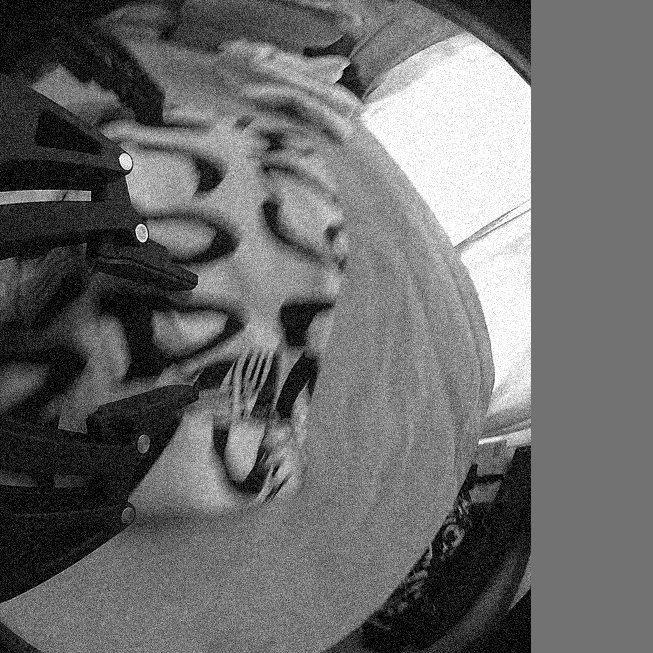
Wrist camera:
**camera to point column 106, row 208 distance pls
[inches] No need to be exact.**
~2 inches

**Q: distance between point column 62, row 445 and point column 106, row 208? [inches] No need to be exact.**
~3 inches

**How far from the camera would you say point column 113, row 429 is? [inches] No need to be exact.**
~3 inches

